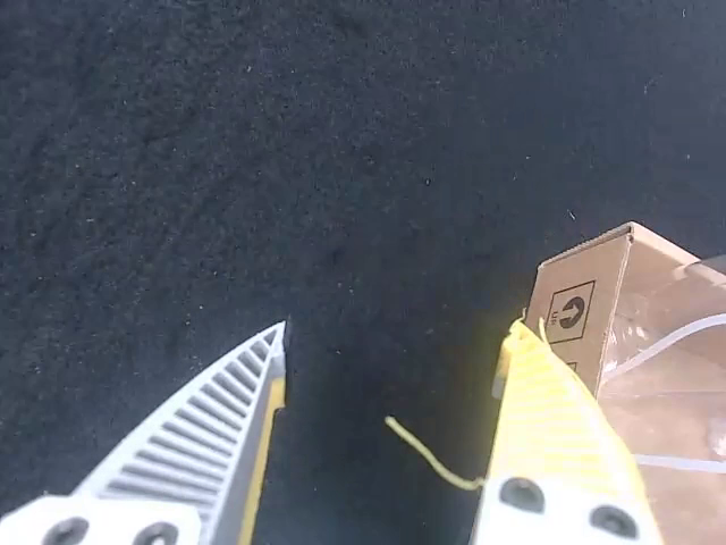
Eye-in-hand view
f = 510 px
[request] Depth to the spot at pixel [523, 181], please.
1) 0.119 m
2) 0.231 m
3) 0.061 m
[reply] 2)
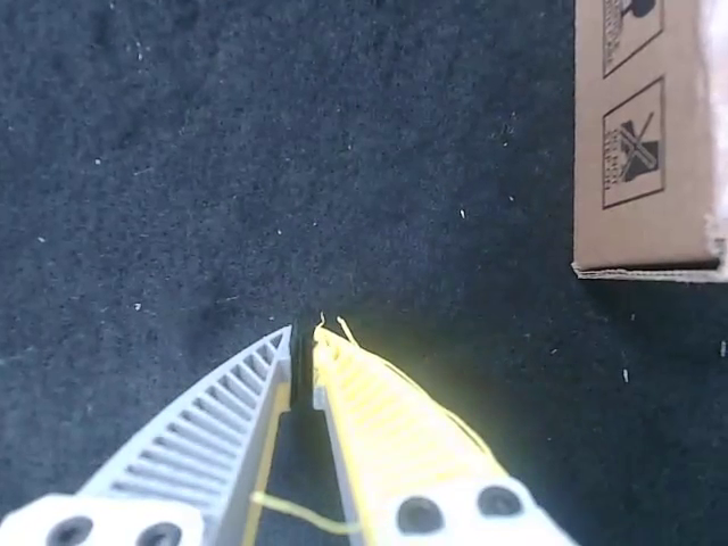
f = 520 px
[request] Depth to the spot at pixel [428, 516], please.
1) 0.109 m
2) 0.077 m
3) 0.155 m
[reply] 2)
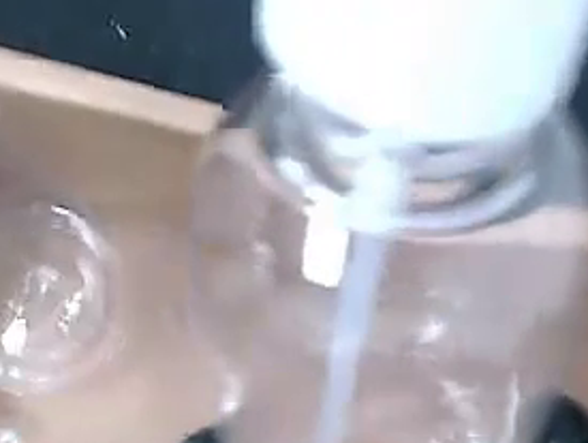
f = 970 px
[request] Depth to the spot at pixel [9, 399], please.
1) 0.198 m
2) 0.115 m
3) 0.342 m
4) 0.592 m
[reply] 1)
